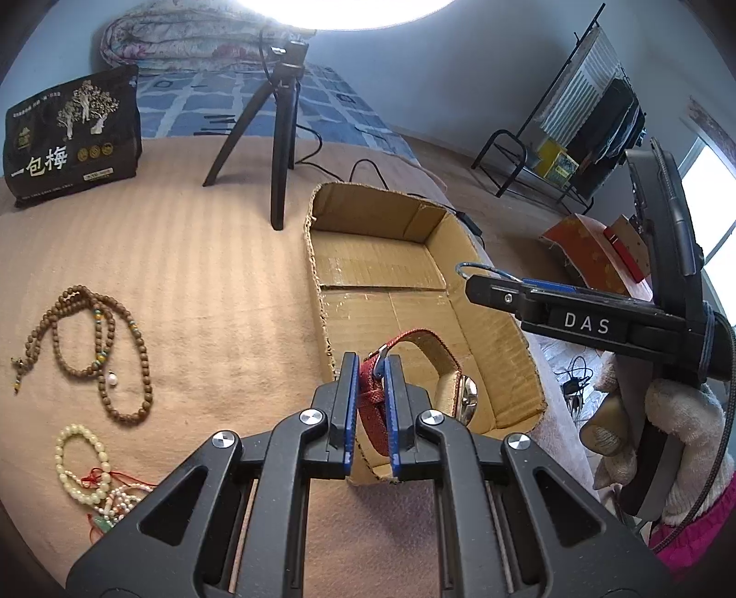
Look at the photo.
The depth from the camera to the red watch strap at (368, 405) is 12 centimetres.
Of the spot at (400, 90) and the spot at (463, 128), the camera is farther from the spot at (463, 128).
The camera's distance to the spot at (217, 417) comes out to 16 centimetres.
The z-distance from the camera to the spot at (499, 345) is 25 centimetres.
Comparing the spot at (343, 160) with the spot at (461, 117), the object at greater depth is the spot at (461, 117).
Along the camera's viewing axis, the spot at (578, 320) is 9 centimetres out.
